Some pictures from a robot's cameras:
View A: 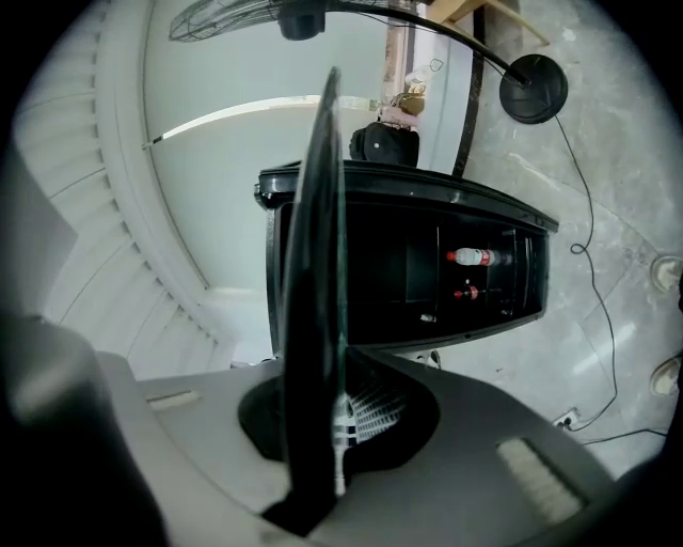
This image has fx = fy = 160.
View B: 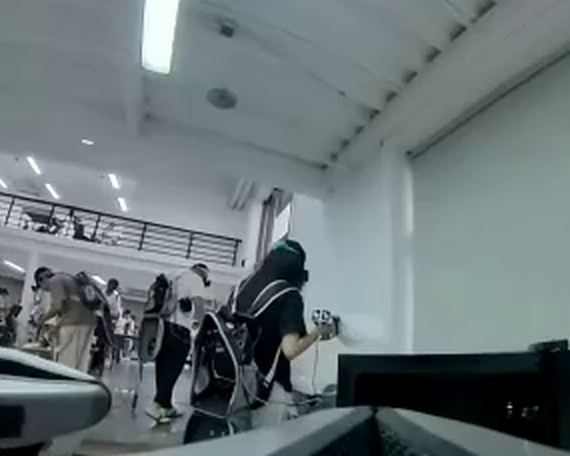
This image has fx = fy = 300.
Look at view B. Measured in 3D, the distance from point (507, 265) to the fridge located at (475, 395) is 116 centimetres.
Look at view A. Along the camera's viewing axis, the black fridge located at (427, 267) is 63 centimetres out.
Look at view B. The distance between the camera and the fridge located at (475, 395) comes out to 38 centimetres.
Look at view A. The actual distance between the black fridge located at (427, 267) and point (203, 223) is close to 181 centimetres.
